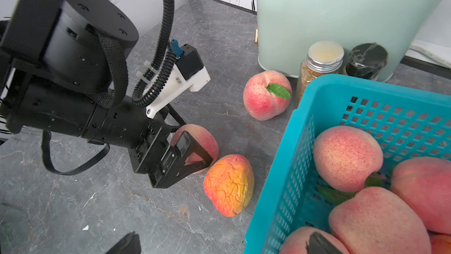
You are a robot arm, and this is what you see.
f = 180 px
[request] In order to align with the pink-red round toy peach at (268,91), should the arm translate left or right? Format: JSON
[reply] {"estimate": "right"}
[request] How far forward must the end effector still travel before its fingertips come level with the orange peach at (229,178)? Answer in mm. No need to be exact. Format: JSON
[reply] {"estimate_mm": 112}
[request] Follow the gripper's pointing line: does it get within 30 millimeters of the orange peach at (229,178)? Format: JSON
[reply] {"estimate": false}
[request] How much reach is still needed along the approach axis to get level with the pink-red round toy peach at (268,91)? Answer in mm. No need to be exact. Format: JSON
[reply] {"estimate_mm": 208}
